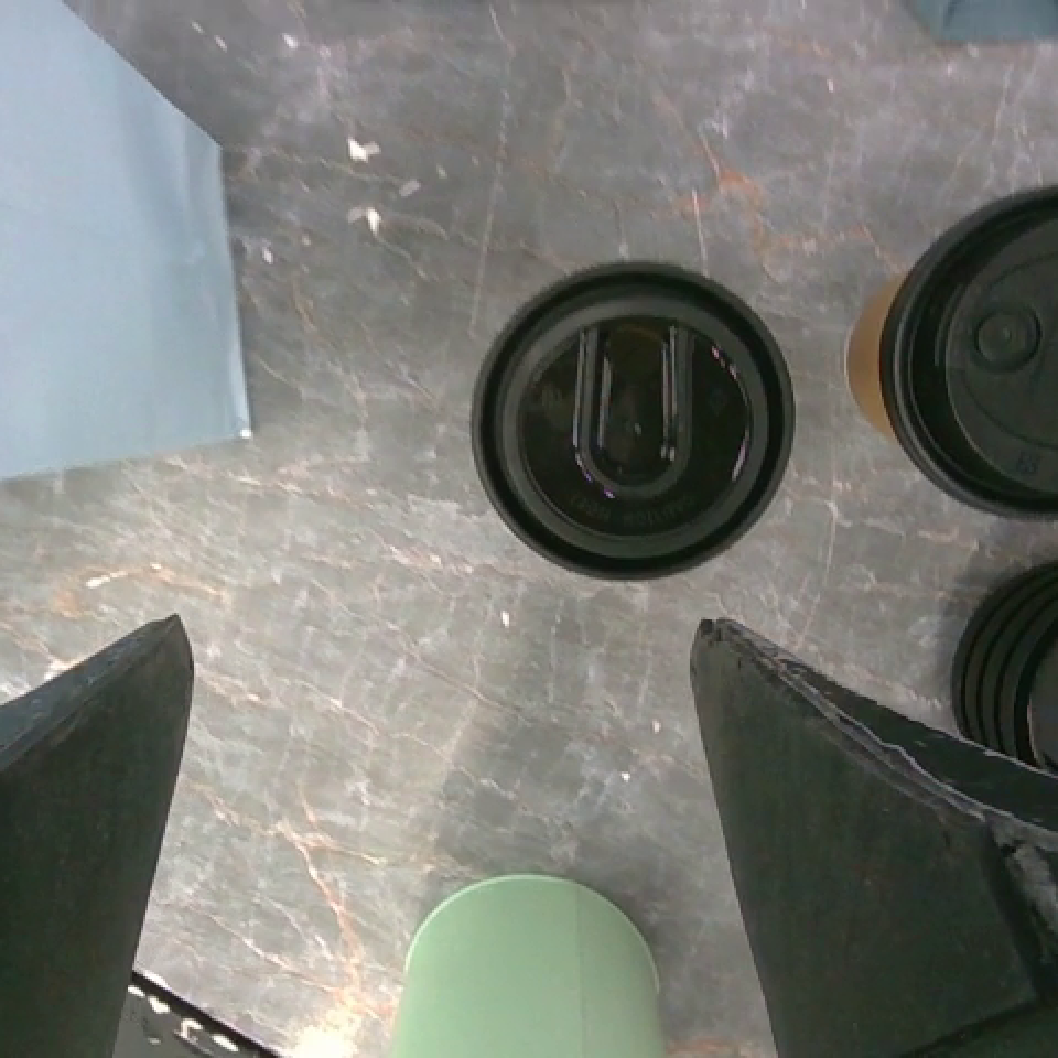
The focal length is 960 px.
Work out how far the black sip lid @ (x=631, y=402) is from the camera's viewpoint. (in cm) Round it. about 25 cm
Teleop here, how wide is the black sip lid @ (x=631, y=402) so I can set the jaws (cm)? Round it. about 9 cm
